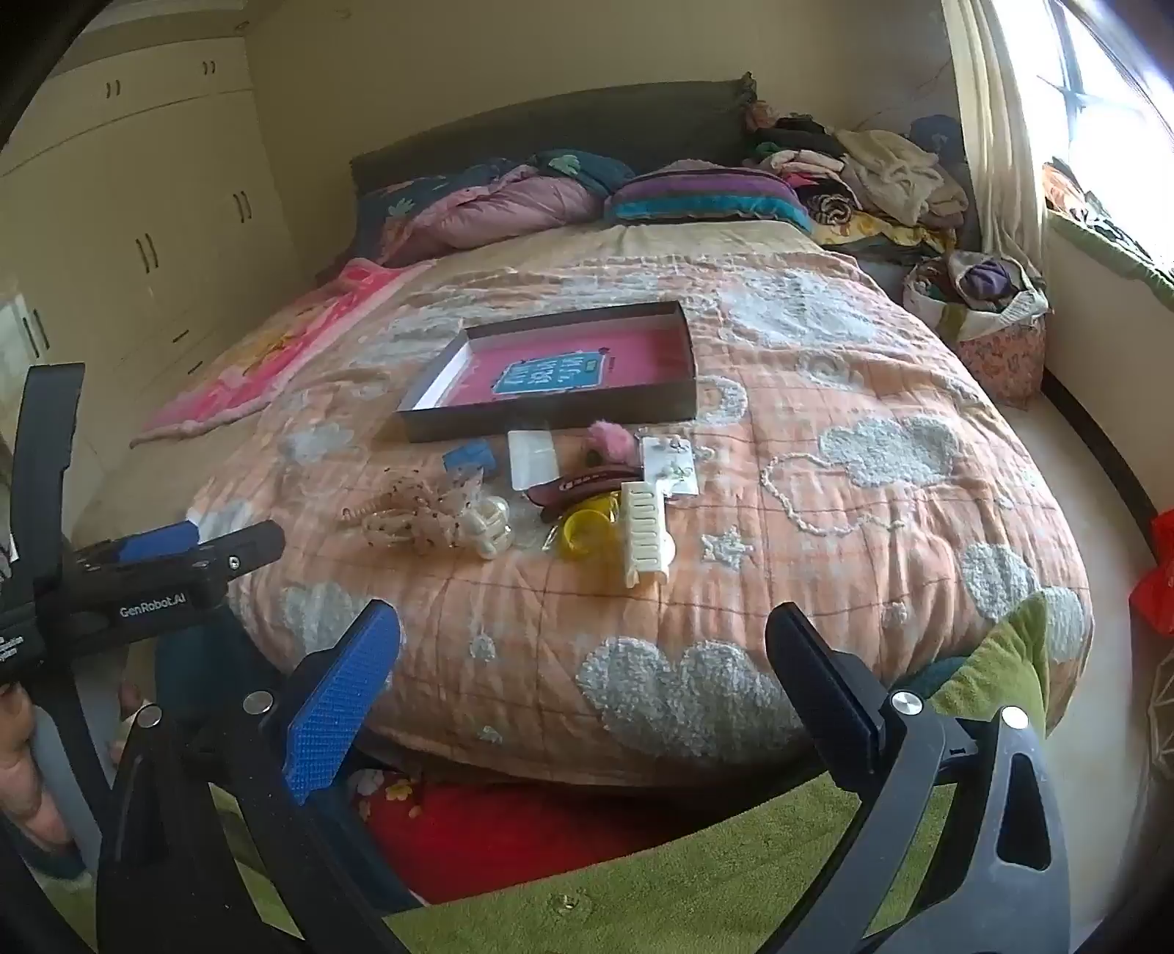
<question>Is the earring card too wide for the jaws at an opening of 2cm? Write 1 for yes and 0 for no.</question>
<answer>1</answer>
<question>To end up at the dotted sheer scrunchie, should the pink pompom be nudged left or right?</question>
<answer>left</answer>
<question>For the dotted sheer scrunchie seen at x=417, y=517 to reach the location of the blue block seen at x=469, y=456, what distances along the camera's left/right, up/down and forward/back are needed? (Unit: centimetres)</question>
<answer>3cm right, 5cm up and 5cm forward</answer>
<question>If the robot picked up the earring card, which horizontal direction would it need to carry it to reach the dotted sheer scrunchie?</question>
<answer>left</answer>
